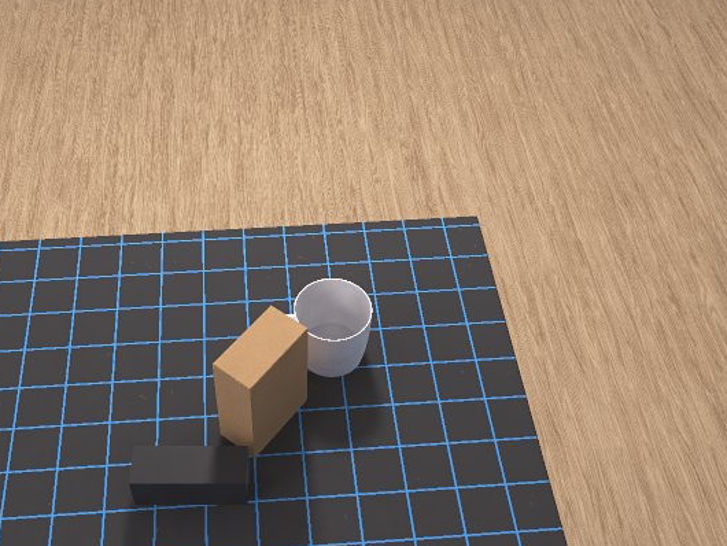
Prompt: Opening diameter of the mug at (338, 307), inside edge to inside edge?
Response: About 3.0 inches.

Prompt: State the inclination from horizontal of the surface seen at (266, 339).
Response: About 0°.

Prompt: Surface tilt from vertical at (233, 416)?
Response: About 0°.

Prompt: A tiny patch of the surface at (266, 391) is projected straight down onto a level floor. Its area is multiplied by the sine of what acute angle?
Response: About 0°.

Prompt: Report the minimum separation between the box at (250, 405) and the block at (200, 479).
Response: About 0.4 inches.

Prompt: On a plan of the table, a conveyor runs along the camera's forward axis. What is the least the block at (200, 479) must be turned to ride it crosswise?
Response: About 3°.

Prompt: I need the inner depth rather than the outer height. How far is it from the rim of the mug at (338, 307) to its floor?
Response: About 2.7 inches.

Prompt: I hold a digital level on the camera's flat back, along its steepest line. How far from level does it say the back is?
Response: About 40°.

